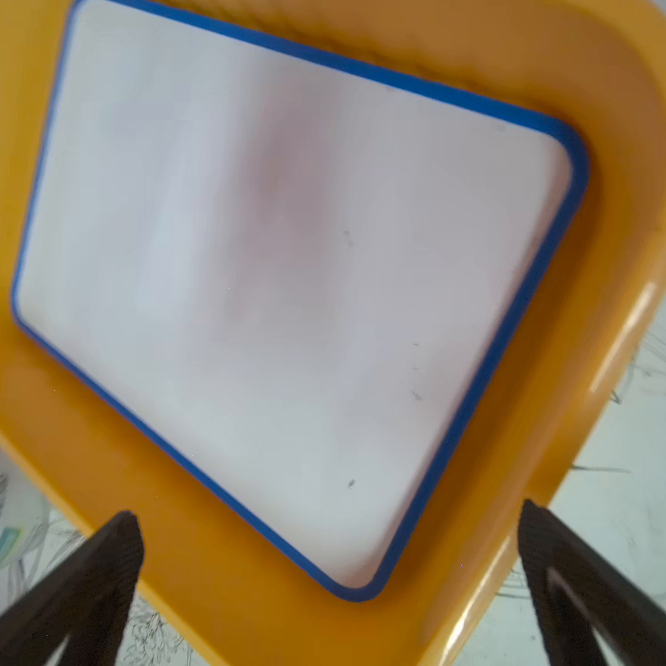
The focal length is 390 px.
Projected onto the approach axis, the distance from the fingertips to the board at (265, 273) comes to 11.7 cm.
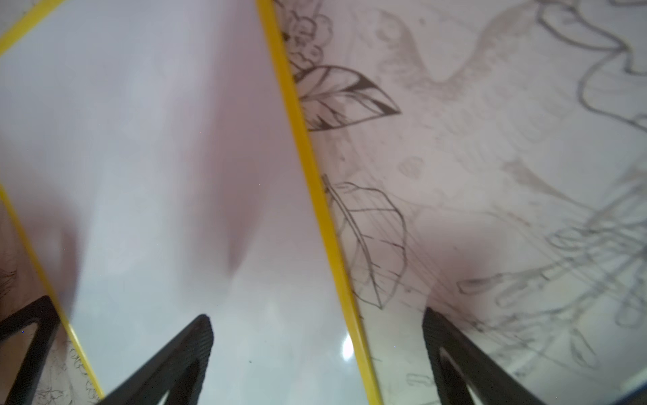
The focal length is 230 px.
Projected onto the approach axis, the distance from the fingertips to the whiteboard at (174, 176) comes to 4.5 cm.
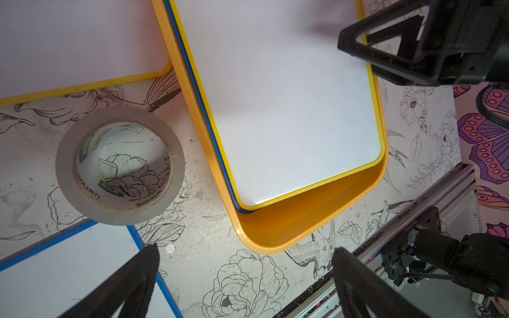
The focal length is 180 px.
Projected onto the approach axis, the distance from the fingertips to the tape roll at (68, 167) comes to 6.8 cm.
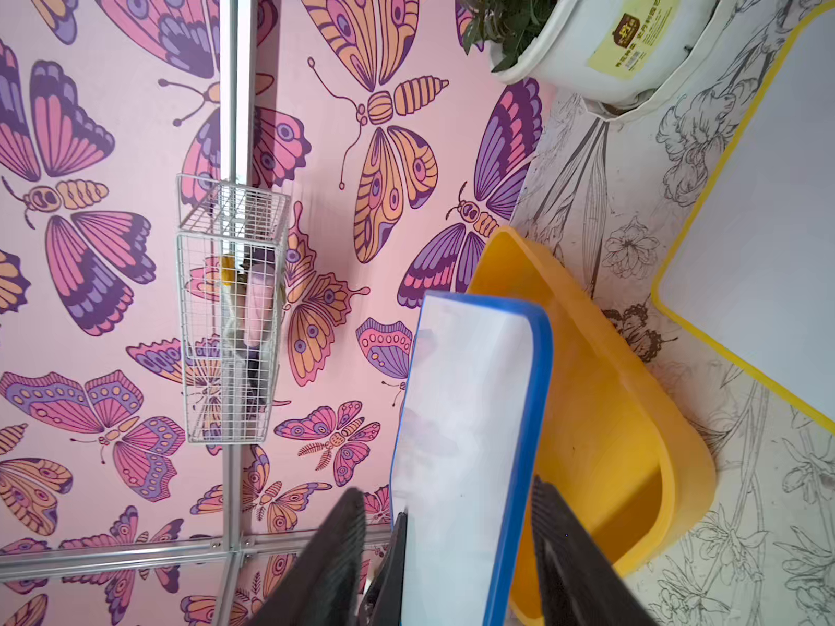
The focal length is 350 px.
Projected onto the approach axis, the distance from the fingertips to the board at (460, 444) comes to 6.4 cm.
